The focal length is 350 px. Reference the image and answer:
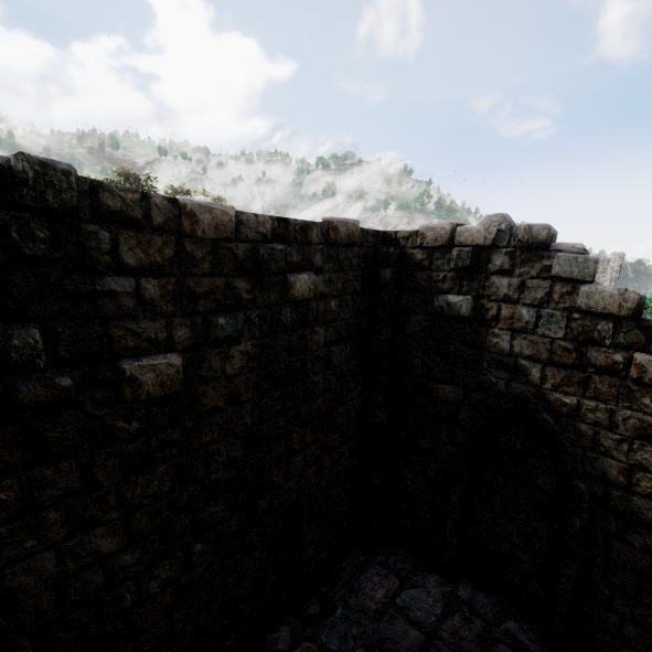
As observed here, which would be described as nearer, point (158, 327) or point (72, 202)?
point (72, 202)

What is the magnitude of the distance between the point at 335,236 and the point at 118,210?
3.13 metres

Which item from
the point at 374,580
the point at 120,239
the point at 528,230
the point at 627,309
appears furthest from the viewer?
the point at 374,580

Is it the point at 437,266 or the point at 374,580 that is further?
the point at 374,580

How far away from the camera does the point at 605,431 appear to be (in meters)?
5.13

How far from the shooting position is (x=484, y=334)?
607cm

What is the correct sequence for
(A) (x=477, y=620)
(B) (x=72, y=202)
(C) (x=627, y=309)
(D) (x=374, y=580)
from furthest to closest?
(D) (x=374, y=580) → (A) (x=477, y=620) → (C) (x=627, y=309) → (B) (x=72, y=202)

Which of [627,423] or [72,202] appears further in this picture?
[627,423]

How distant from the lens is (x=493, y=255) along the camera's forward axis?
5.88 meters

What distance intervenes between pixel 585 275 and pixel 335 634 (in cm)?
713

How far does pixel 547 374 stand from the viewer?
18.2ft

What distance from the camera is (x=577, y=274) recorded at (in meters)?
5.13

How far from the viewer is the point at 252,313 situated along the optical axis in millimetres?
4540

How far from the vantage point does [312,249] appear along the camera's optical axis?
17.2 ft

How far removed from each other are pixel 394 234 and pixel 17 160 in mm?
5639

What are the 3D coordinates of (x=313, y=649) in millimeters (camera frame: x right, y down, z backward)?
(-198, 5382, -5769)

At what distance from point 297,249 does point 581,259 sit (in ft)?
13.6

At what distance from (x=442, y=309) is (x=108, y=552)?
578cm

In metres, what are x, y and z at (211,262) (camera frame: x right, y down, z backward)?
(-1.26, -0.71, -3.95)

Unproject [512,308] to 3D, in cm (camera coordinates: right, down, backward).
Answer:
(309, -30, -576)

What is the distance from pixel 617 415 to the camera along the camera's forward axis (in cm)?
502

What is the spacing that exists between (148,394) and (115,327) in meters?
0.74

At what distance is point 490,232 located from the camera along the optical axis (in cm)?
582
